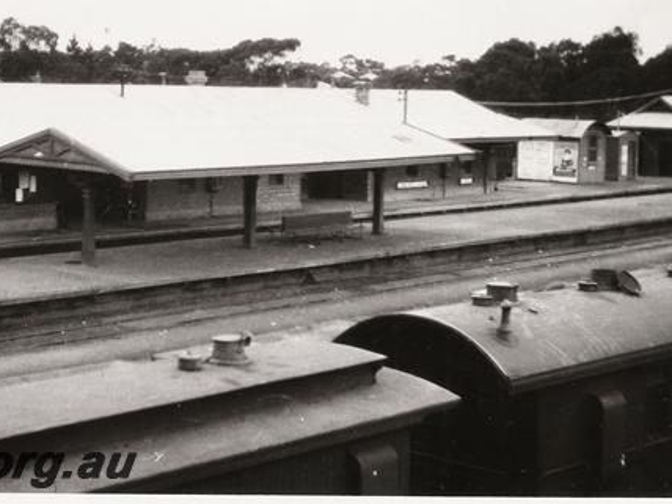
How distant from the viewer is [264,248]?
22071 mm

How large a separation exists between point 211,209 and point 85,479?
76.8 feet

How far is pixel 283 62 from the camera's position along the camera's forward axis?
5650 cm

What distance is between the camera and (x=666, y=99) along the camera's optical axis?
45861mm

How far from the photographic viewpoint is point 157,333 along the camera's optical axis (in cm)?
1564

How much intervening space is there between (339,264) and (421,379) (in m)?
12.9

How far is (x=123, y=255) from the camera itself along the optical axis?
67.8 ft

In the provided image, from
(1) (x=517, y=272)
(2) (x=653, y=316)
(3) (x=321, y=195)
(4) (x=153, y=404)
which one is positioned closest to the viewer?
(4) (x=153, y=404)

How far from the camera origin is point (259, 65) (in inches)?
2157

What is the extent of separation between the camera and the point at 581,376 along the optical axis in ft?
25.0

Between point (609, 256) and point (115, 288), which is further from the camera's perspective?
point (609, 256)

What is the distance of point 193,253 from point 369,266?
319 centimetres

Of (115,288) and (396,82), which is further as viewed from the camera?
(396,82)

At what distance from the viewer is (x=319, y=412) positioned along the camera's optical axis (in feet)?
20.9

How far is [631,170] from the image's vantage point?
43.3m

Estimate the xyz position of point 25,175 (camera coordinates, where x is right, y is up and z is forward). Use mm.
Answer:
(-6663, 1657, 24839)

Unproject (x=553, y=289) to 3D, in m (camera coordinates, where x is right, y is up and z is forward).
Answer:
(1.69, -0.29, 9.35)

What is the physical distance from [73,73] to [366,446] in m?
38.3

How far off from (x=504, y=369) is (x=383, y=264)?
13.9 m

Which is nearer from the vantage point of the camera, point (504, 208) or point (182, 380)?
point (182, 380)

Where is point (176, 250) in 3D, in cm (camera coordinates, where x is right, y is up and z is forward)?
(-293, 3, 2148)

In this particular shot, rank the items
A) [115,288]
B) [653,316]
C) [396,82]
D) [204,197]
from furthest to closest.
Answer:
1. [396,82]
2. [204,197]
3. [115,288]
4. [653,316]

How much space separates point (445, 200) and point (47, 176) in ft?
40.6
